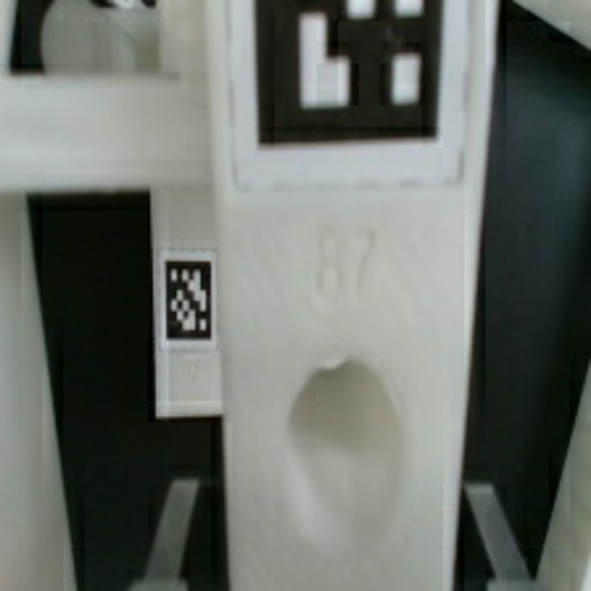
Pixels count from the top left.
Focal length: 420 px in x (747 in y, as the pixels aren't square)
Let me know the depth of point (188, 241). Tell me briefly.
Estimated at 18.8 centimetres.
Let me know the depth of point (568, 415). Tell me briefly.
Estimated at 21.8 centimetres.
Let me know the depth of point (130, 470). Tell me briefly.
Estimated at 22.3 centimetres.
